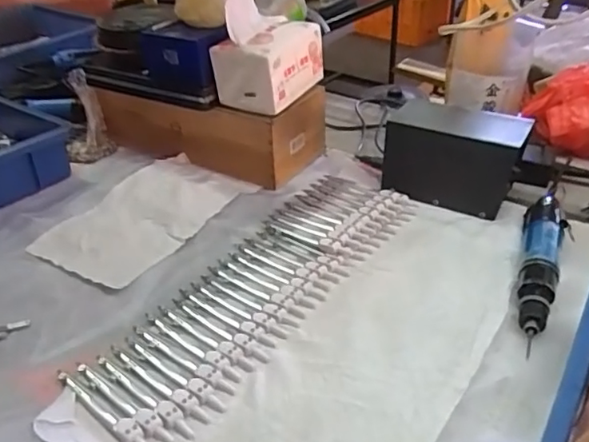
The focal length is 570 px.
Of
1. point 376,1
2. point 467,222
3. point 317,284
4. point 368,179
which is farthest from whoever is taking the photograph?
point 376,1

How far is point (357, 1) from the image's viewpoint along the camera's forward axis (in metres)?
2.151

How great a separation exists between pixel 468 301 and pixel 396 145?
0.790 feet

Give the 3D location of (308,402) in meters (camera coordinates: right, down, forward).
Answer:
(0.012, 0.148, 0.460)

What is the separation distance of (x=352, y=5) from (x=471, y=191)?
1.645 metres

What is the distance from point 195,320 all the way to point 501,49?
0.697 m

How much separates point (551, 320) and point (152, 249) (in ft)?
1.422

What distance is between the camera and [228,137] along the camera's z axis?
779 millimetres

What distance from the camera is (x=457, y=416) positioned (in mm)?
455

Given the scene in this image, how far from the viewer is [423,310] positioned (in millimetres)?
546

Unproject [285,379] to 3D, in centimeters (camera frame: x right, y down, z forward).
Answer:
(-0.7, 13.6, 48.5)

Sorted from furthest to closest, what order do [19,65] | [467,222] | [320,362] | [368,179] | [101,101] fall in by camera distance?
[19,65] → [101,101] → [368,179] → [467,222] → [320,362]

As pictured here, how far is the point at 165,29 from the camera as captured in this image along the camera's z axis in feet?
2.415

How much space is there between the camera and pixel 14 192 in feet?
2.499

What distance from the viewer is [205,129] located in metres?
0.798

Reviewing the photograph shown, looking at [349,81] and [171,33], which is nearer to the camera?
[171,33]

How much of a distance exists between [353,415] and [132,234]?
36.3cm

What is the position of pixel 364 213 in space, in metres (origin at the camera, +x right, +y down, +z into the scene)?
(0.085, -0.009, 0.684)

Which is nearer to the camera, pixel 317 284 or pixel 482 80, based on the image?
pixel 317 284

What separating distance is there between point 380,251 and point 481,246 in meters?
0.116

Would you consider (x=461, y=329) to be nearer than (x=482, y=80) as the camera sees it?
Yes

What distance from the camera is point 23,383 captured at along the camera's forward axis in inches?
19.40

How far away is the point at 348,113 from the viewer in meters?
0.984
